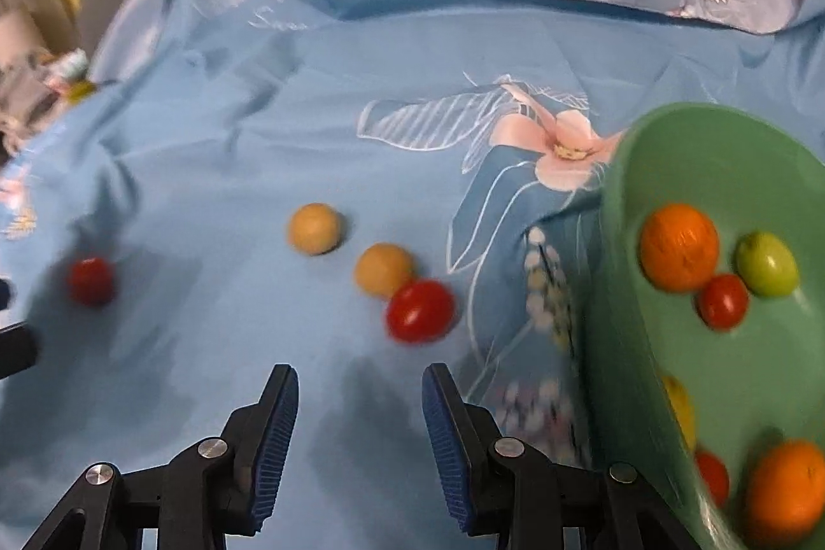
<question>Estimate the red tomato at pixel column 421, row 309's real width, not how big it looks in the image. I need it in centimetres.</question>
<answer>Maybe 2.7 centimetres.</answer>
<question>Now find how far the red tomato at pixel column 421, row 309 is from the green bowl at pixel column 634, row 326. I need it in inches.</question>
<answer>approx 3.5 inches</answer>
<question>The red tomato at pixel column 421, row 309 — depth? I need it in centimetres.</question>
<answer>15.3 centimetres.</answer>
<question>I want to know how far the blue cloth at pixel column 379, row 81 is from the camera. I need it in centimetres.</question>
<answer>Depth: 27.9 centimetres.</answer>
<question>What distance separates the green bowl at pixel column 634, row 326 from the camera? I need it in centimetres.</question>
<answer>I'd say 7.6 centimetres.</answer>
